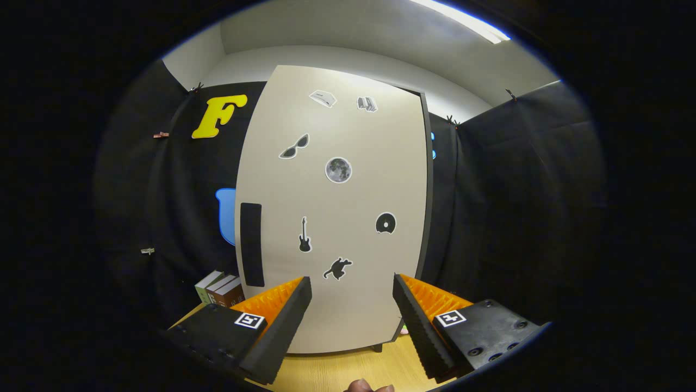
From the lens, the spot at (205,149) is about 22.8 in away.
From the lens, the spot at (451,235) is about 42.2 in away.
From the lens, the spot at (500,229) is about 27.3 in away.
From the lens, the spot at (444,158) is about 42.4 in away.
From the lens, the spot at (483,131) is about 32.3 in away.
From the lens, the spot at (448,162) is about 42.5 in away.
